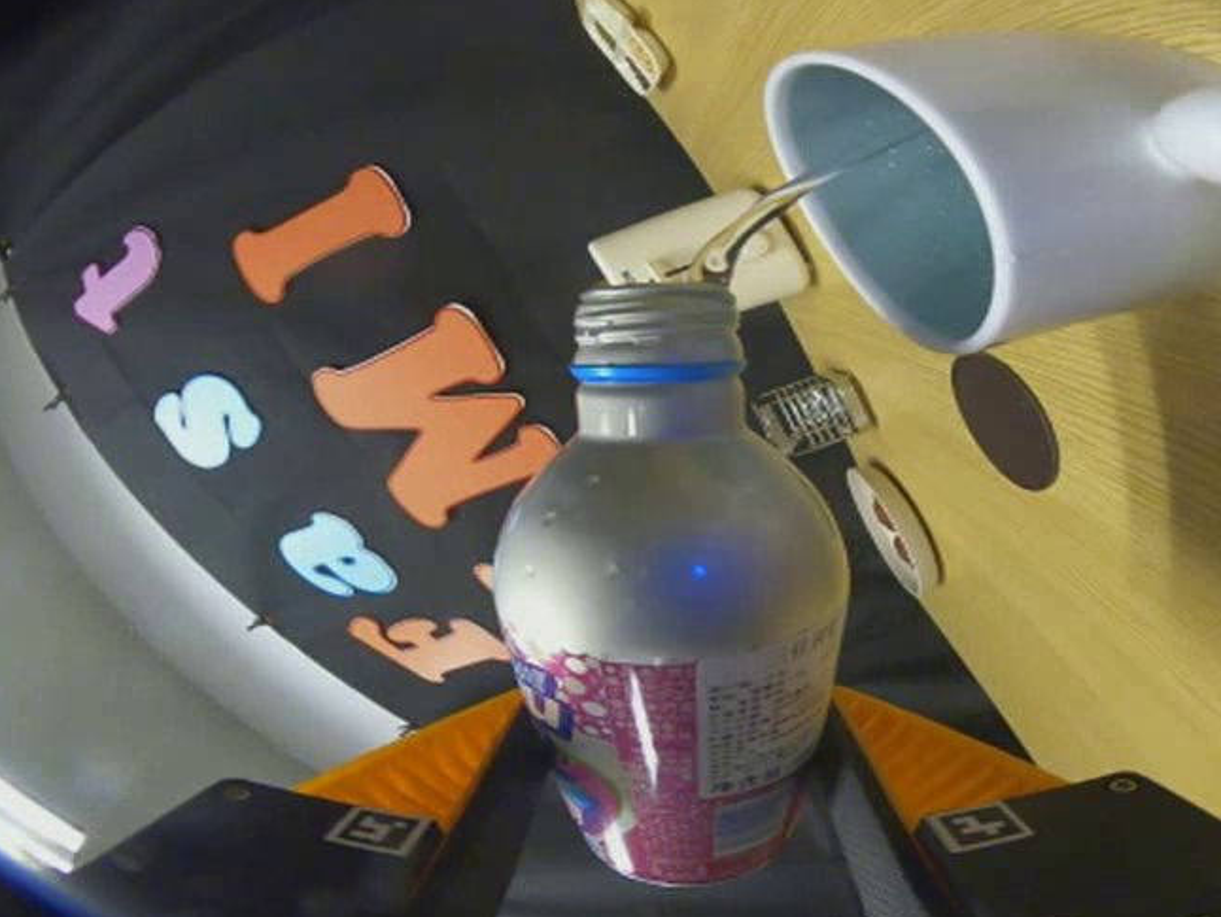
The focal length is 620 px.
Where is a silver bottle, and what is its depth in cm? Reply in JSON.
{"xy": [668, 551], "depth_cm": 9.4}
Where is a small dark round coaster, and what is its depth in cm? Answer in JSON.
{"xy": [1002, 415], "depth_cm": 31.4}
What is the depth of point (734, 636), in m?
0.095
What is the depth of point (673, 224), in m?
0.475
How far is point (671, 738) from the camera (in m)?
0.101
